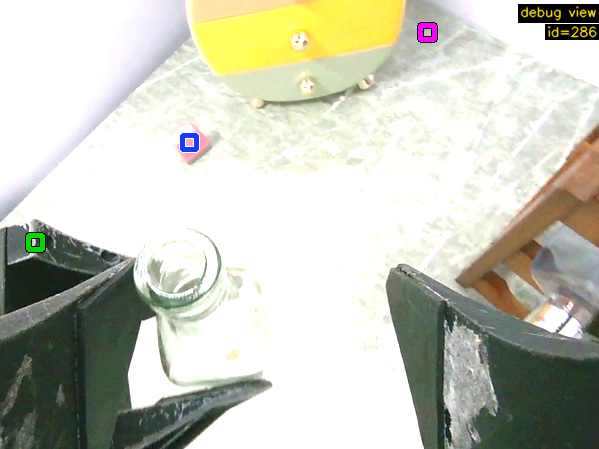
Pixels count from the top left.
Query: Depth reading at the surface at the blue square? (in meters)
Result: 0.538 m.
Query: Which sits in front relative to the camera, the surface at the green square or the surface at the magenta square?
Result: The surface at the green square.
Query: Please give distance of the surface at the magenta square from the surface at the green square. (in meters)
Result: 0.585 m.
